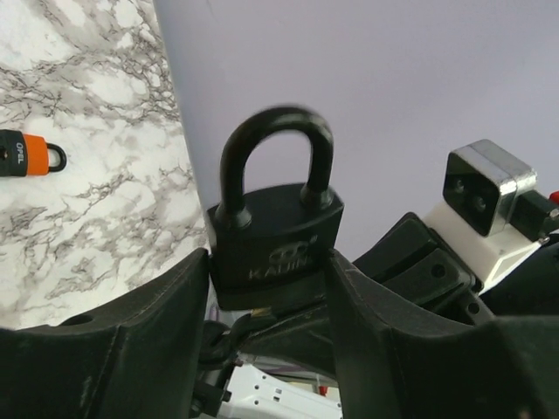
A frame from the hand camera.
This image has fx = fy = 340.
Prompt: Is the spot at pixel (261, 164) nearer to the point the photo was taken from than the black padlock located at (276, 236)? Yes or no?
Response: no

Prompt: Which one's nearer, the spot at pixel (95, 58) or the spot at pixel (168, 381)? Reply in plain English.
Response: The spot at pixel (168, 381) is closest.

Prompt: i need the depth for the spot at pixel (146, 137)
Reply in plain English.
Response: Estimated at 53.9 cm.

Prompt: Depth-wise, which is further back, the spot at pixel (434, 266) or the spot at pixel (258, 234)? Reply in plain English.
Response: The spot at pixel (434, 266) is deeper.

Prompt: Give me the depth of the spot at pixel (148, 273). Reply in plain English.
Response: Roughly 53.5 cm.

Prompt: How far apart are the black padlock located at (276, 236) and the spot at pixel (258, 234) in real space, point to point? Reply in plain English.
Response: I get 0.7 cm.

